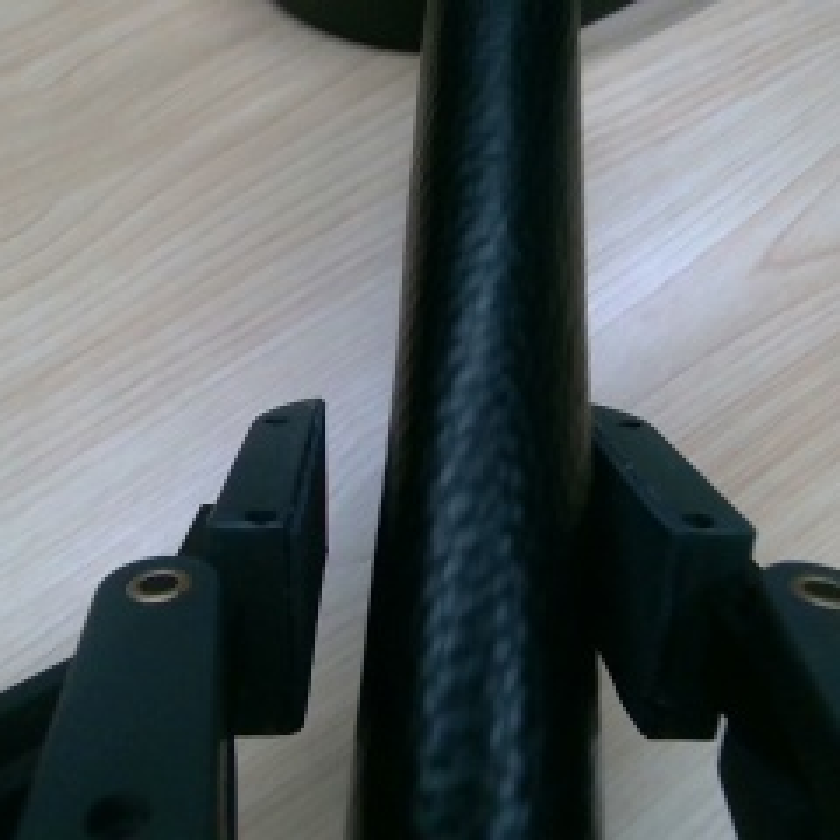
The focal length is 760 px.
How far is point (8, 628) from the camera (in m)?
0.157
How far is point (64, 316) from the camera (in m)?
0.192
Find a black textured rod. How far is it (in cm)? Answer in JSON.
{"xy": [477, 687], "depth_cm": 7.2}
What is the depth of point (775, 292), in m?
0.179
